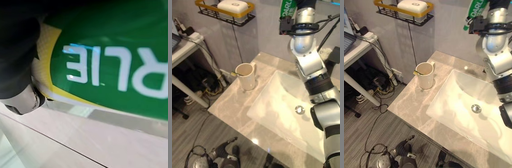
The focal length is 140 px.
Operator: What's the depth to the point at (113, 43)? [cm]
Robot: I'd estimate 10.0 cm.
Operator: Find the distance between the point at (154, 41) and the point at (113, 43). [cm]
Robot: It comes to 2.3 cm.
Operator: the depth at the point at (19, 62)? [cm]
Robot: Approximately 6.9 cm.
Operator: Looking at this photo, what's the depth of the point at (154, 41)? [cm]
Robot: Approximately 8.6 cm.
Operator: How far does the point at (19, 16) lie from the point of view of this shot? [cm]
Robot: 5.7 cm.
Operator: camera to the point at (19, 55) distance pls
[cm]
Robot: Looks like 6.6 cm.
